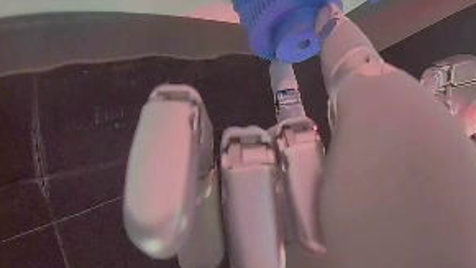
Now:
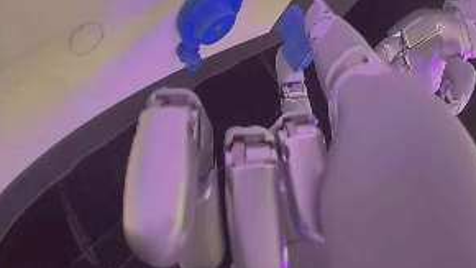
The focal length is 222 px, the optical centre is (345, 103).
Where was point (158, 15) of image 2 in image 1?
out of view
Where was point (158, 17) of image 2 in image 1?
out of view
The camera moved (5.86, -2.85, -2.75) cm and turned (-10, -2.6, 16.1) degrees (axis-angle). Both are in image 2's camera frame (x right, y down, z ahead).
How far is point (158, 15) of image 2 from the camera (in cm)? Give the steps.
Match in image 1: out of view, so can't triangulate
Estimated depth ~ 11.9 cm
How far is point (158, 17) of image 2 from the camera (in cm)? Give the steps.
Match in image 1: out of view, so can't triangulate
Estimated depth ~ 12.1 cm
